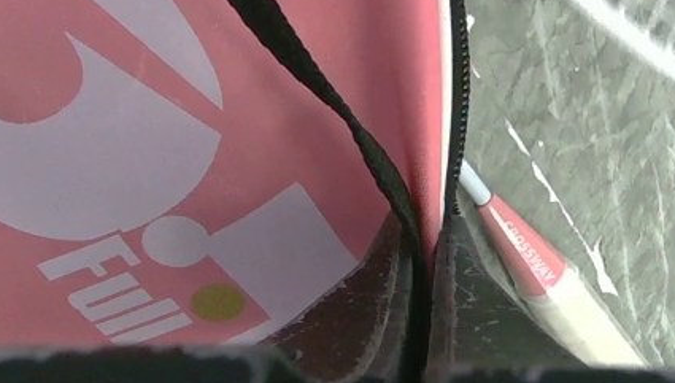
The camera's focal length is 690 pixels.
Input: the depth at the spot at pixel x=142, y=45, in millimeters? Leave out the unit.
Output: 178
Input: Between the spot at pixel x=590, y=256 and the spot at pixel x=320, y=210, which is nearer the lens?
Output: spot at pixel x=320, y=210
Input: Which is more close to camera, the spot at pixel x=386, y=248 or the spot at pixel x=258, y=72?
Output: spot at pixel x=386, y=248
Input: Tell me the distance from the viewpoint to the spot at pixel x=583, y=328. Measure in millimeters. Leave out the unit.
Output: 277
Input: I'd like the distance from the camera to the spot at pixel x=348, y=243. Measure in millimeters. Leave out the unit.
Output: 205
